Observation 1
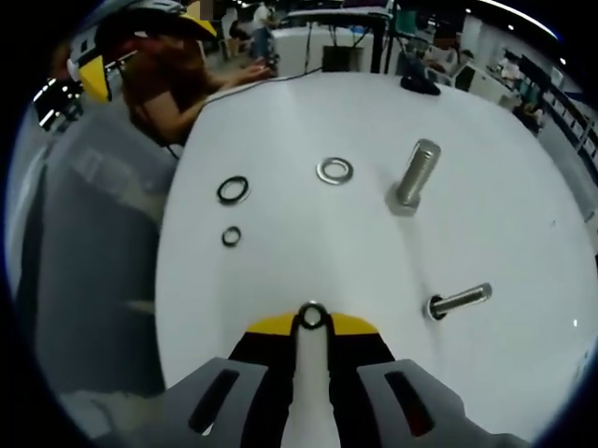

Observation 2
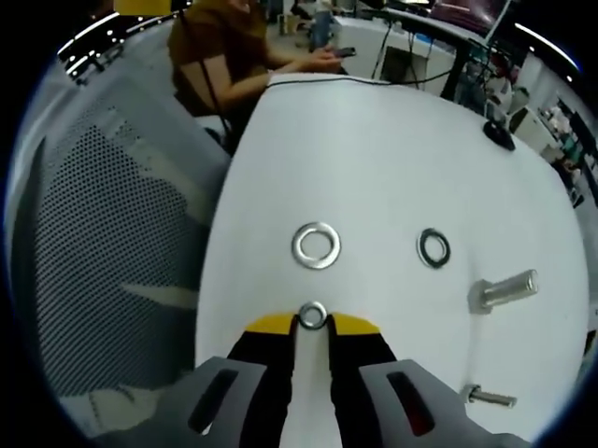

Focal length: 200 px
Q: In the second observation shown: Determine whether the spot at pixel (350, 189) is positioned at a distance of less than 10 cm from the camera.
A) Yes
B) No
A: B
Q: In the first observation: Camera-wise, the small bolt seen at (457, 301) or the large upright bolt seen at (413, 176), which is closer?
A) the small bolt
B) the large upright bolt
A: A
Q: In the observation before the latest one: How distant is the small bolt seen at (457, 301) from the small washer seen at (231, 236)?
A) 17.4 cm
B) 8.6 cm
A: A
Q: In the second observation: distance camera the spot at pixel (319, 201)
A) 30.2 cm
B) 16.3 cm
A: B
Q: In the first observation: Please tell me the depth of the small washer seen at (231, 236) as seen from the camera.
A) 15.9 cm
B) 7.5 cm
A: A
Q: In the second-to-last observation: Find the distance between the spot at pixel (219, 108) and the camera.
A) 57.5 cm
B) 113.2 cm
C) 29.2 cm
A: C
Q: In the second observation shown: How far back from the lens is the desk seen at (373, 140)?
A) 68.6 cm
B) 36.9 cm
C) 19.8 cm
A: C
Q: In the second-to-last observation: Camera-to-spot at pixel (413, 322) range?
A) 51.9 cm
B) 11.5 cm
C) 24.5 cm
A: B
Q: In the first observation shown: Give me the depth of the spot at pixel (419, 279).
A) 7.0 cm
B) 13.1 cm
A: B
